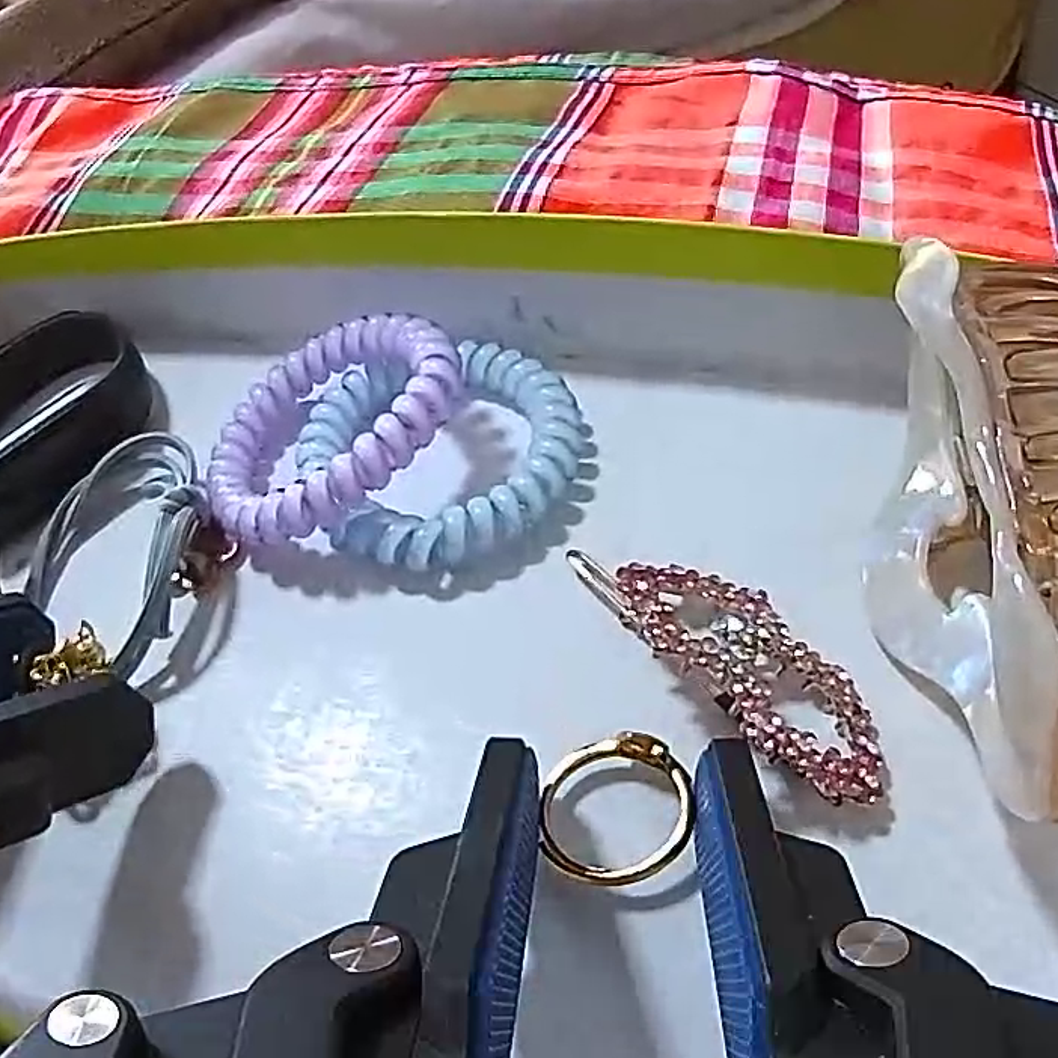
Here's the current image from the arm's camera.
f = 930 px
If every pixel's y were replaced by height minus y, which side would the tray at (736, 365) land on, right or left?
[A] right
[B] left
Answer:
A
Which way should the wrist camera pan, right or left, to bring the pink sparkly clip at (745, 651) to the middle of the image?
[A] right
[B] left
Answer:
A
